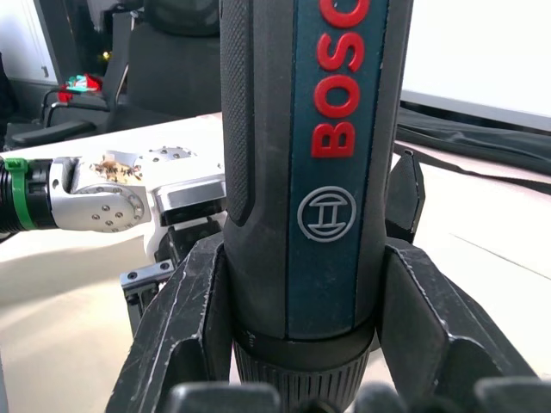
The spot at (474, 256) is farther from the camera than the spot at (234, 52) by 0.26 metres.
